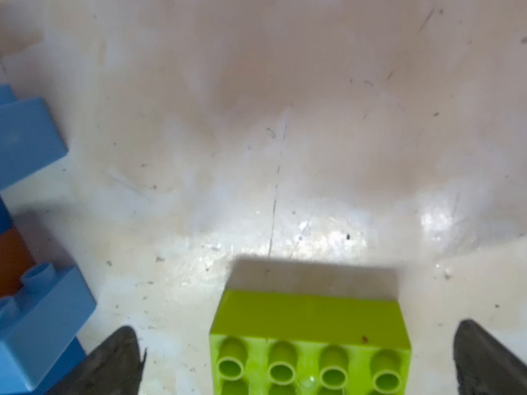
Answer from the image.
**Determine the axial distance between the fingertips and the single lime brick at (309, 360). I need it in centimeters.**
0.5 cm

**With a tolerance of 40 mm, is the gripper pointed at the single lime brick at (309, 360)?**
Yes

